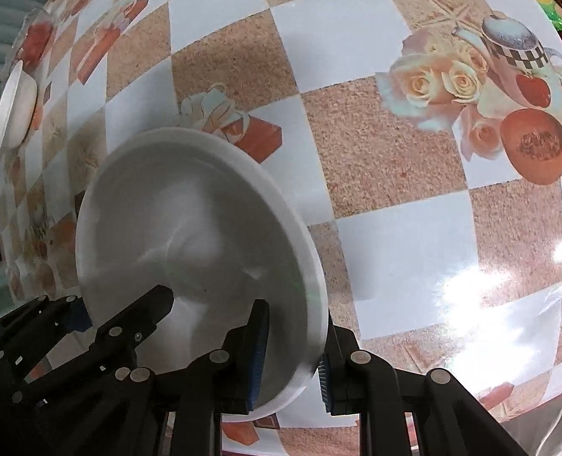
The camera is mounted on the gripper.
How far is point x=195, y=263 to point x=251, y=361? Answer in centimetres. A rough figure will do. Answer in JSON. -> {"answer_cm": 7}
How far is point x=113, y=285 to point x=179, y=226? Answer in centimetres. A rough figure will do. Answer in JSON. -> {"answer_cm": 5}
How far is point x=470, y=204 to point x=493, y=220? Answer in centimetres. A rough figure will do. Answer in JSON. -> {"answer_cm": 2}
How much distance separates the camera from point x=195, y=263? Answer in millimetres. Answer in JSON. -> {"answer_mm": 129}
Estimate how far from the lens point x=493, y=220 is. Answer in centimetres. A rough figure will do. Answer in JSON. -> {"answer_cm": 11}
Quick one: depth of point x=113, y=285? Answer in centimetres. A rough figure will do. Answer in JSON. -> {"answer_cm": 12}
